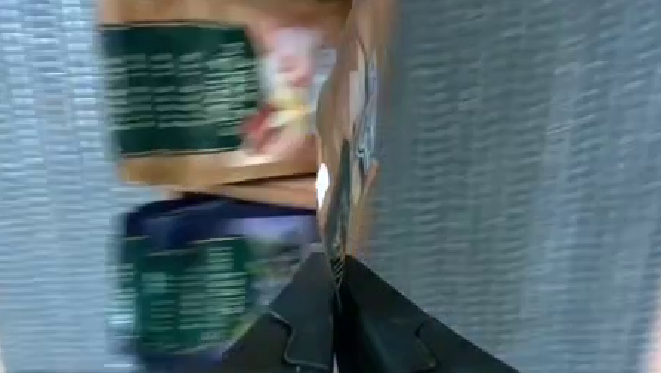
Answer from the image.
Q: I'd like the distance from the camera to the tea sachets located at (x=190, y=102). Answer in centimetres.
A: 15.1 cm
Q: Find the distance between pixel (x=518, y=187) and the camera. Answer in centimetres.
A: 20.6 cm
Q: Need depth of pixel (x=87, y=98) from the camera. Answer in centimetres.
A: 22.2 cm
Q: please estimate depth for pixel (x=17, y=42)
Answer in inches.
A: 8.6 in
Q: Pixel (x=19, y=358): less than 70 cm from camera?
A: yes
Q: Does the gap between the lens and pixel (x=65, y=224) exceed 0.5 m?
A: no
